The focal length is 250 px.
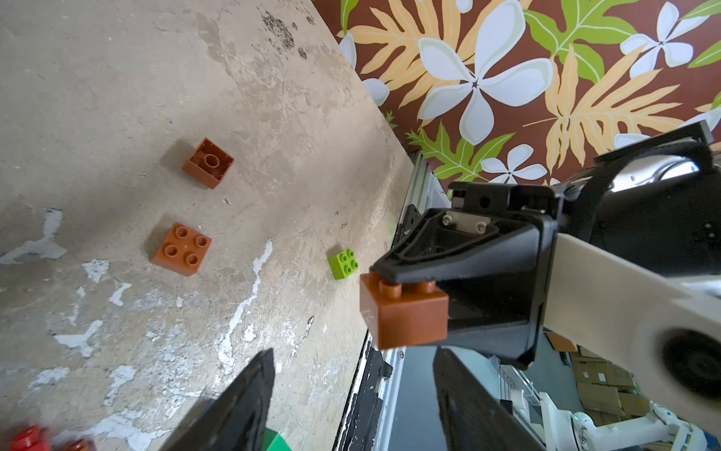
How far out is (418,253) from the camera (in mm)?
142

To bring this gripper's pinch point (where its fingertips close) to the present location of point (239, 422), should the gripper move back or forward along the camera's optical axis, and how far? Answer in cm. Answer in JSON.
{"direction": "back", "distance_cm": 2.8}

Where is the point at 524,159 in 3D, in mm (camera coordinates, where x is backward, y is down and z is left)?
(-615, -141, -405)

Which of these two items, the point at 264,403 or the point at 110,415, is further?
the point at 110,415

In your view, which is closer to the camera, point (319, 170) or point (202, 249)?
point (202, 249)

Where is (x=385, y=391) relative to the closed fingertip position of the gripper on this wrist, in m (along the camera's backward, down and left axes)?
(-0.266, 0.178, -0.040)

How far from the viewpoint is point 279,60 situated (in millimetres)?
384

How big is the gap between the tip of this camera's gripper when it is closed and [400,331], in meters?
0.02

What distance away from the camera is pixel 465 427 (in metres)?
0.07

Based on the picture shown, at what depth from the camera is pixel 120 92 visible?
0.22m

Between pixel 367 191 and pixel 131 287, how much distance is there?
0.35 meters

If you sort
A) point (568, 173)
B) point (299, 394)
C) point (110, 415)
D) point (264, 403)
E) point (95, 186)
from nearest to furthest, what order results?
point (264, 403), point (110, 415), point (95, 186), point (299, 394), point (568, 173)

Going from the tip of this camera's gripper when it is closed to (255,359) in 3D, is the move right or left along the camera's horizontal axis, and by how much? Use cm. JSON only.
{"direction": "left", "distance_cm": 3.5}

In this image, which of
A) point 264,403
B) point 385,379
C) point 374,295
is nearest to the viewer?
point 264,403

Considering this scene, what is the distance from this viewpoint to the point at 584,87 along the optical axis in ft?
1.61

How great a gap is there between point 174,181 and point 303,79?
0.27 meters

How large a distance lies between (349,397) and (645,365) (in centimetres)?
29.7

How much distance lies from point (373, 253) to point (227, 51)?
0.34m

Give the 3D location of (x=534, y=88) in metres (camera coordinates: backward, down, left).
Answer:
(-0.520, -0.256, -0.365)

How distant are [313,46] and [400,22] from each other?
0.686 ft

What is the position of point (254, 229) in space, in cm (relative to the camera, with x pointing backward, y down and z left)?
(-28.3, 0.8, 11.6)

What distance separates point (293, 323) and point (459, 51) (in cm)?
57.8

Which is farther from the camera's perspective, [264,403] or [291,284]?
[291,284]

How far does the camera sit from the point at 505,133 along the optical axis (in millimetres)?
594

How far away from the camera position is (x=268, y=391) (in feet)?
0.29

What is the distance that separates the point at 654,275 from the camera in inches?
3.95

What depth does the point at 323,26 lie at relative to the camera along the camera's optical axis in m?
0.51
